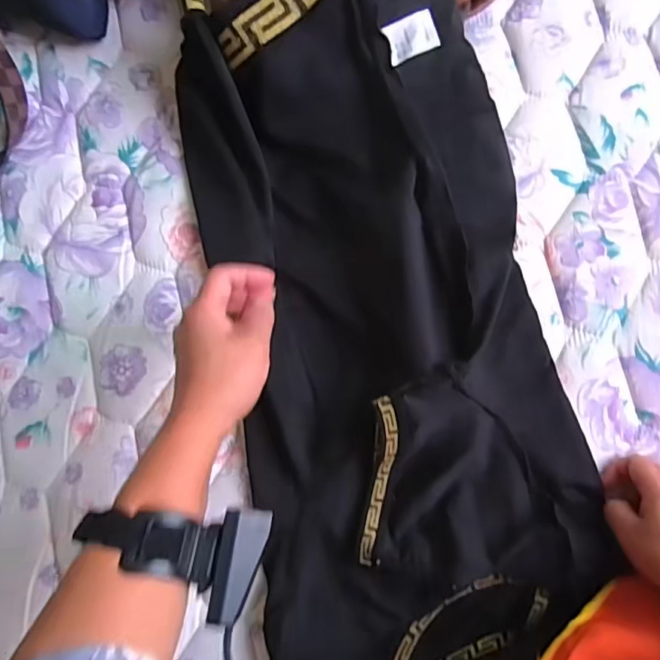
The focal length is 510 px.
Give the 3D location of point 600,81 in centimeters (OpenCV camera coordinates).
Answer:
(25.9, -23.7, 47.8)

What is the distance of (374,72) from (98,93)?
0.301 meters

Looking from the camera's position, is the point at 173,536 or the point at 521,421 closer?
the point at 173,536

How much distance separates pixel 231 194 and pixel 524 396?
323 millimetres

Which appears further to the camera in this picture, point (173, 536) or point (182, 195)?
point (182, 195)

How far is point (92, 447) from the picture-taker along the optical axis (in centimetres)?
50.2

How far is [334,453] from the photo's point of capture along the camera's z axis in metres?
0.445

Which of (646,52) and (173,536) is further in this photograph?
(646,52)

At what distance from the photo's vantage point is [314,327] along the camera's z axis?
471mm

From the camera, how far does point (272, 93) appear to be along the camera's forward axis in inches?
18.78

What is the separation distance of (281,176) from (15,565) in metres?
0.433

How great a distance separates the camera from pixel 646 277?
0.445m

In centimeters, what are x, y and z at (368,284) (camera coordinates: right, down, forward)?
(3.6, -4.0, 46.4)

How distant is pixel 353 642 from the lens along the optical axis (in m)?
0.422

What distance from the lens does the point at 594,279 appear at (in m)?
0.449

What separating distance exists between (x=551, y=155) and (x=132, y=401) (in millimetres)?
459

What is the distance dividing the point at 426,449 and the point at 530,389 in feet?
0.342

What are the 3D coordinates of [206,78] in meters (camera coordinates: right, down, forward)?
(-0.105, -0.218, 0.478)

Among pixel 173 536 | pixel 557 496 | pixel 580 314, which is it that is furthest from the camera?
pixel 580 314

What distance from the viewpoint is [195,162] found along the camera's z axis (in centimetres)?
51.8

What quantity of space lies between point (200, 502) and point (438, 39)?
41.0 cm

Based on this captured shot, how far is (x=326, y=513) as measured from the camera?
0.442 metres

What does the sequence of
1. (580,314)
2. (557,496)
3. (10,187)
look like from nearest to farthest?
(557,496) → (580,314) → (10,187)
